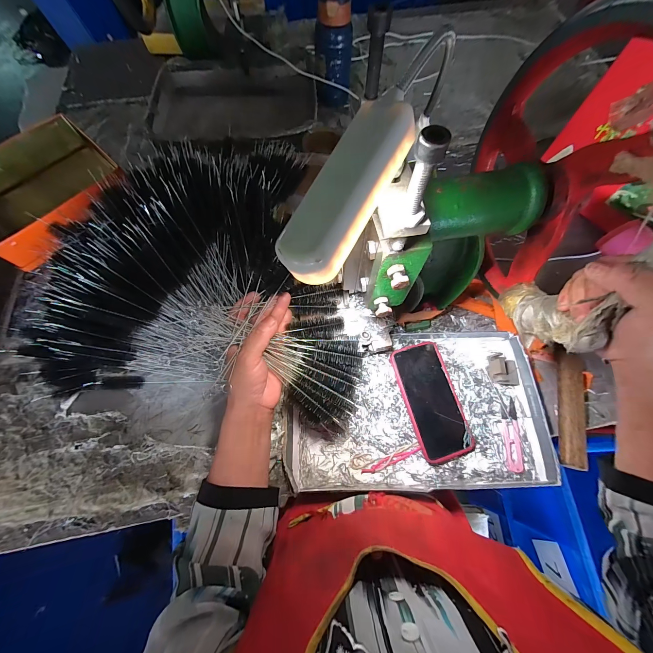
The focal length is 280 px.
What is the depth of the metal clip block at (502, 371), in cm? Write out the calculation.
Opposite edges: (501, 353), (501, 385)
Real span parallel to the image plane ~ 4.8 cm
Apparent span = 385 - 353 = 32 px
Depth = focal length * real span / apparent span = 280 * 4.8 / 32 = 42.0 cm
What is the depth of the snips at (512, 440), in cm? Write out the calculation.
Opposite edges: (509, 398), (520, 473)
Real span parallel to the image plane ~ 11.0 cm
Apparent span = sqrt((520 - 509)**2 + (473 - 398)**2) = 76 px
Depth = focal length * real span / apparent span = 280 * 11.0 / 76 = 40.5 cm
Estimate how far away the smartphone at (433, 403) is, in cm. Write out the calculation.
Opposite edges: (409, 346), (454, 459)
Real span parallel to the image plane ~ 17.9 cm
Apparent span = sqrt((454 - 409)**2 + (459 - 346)**2) = 122 px
Depth = focal length * real span / apparent span = 280 * 17.9 / 122 = 41.1 cm
